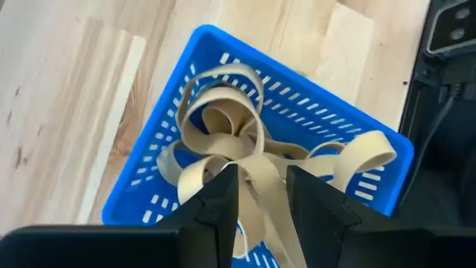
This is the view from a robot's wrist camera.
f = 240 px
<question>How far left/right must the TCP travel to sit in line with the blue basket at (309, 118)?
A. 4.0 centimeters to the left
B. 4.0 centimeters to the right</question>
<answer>B. 4.0 centimeters to the right</answer>
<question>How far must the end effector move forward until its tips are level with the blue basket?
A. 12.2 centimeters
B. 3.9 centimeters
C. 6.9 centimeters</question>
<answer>C. 6.9 centimeters</answer>
